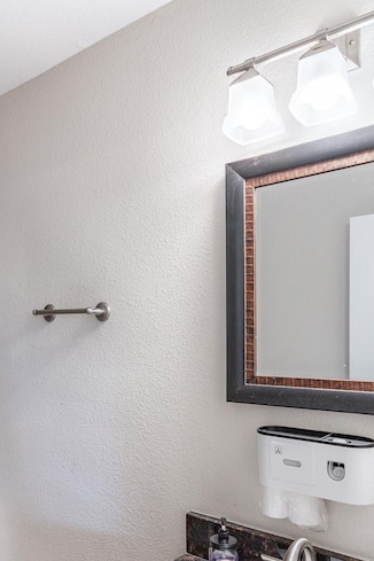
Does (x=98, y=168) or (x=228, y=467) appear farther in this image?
(x=98, y=168)

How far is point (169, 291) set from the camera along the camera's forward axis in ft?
4.91

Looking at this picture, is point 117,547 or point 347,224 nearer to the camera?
point 347,224

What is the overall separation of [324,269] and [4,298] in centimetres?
123

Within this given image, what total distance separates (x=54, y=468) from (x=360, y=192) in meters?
1.26

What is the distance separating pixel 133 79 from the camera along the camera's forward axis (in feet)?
5.47

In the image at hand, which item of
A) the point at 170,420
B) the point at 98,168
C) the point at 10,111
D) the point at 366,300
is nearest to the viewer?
the point at 366,300

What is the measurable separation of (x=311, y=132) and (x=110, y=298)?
2.34 ft

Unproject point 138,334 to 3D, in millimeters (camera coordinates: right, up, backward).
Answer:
(-146, -164, -1545)

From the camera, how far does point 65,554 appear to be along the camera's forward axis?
5.32ft

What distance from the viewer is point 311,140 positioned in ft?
4.25

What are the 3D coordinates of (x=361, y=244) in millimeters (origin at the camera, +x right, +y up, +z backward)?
(368, 65, -1204)

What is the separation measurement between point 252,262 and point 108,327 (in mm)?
526

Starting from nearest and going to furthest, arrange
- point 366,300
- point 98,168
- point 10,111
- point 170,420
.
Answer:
point 366,300 → point 170,420 → point 98,168 → point 10,111

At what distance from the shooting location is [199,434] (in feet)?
4.54

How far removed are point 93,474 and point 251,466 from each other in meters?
0.57

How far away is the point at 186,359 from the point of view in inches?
56.6

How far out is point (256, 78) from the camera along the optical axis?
4.19 feet

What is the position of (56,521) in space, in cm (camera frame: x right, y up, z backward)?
(-45, -83, -166)

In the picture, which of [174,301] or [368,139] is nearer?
[368,139]

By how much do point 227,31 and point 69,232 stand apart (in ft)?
2.38

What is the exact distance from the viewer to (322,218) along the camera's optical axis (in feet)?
4.13

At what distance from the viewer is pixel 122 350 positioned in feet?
5.16
